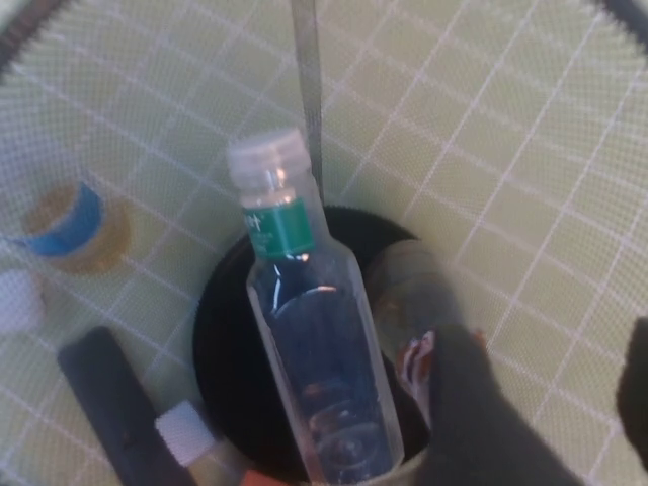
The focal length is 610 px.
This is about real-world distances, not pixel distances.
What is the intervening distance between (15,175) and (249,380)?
0.257m

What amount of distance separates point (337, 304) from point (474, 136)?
266 millimetres

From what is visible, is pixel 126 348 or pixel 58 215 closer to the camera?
pixel 58 215

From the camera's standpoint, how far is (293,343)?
29.2cm

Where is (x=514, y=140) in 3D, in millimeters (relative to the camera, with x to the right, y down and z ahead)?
(154, -93, 493)

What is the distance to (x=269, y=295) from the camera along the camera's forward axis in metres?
0.290

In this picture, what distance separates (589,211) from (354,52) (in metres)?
0.230

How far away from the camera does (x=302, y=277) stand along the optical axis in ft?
0.933

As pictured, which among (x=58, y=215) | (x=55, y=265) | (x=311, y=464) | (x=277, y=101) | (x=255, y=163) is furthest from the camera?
(x=277, y=101)

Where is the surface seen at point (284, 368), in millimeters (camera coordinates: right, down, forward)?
(-18, 54, 299)

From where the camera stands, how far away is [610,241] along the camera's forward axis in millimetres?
466

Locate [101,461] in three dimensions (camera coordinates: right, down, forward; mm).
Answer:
(-152, 142, 429)

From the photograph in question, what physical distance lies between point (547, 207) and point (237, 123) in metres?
0.254

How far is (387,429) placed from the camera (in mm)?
311

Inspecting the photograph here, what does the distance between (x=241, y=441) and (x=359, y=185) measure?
213mm

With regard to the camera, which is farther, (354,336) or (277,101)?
(277,101)

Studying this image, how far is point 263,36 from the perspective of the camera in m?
0.525

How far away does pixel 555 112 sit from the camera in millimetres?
498

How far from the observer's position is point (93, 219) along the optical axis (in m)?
0.404

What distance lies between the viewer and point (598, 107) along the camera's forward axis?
0.498 m

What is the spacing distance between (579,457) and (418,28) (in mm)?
360

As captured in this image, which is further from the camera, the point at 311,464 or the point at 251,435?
the point at 251,435

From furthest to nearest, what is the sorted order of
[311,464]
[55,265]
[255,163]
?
[55,265], [311,464], [255,163]
